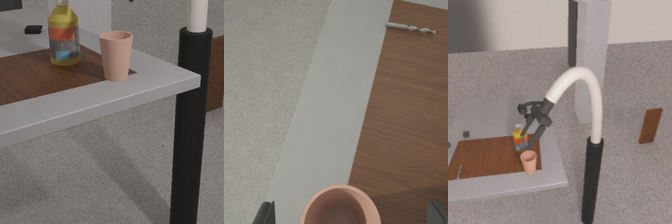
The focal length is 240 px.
Q1. From the camera, how far is pixel x=392, y=18, in meters? Roughly is fine.
A1. 0.42 m

Q2. Pixel x=429, y=157 is how far from pixel x=235, y=154, in meters? Roughly is fine.
A2. 0.91 m

Q3. Which one is more in the foreground, pixel x=389, y=150 or pixel x=235, y=154?
A3. pixel x=389, y=150

Q4. At what distance from the camera does pixel x=347, y=100 appear, in meters? Roughly is fine.
A4. 0.36 m

